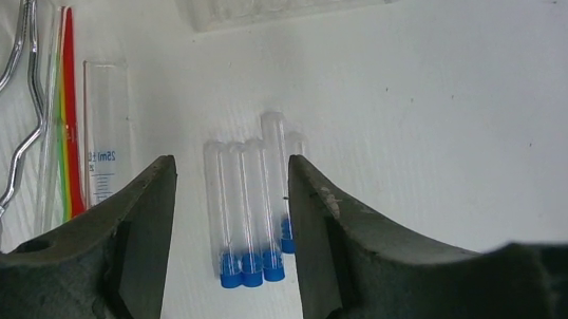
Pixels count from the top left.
If the blue lid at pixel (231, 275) were pushed straight away from the measuring tube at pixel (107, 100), which way would it move from the camera's view, left or right? Answer: right
Sweeping the measuring tube closer to the blue lid: fingers go on which side of the measuring tube, right or left, in the camera view? Answer: left
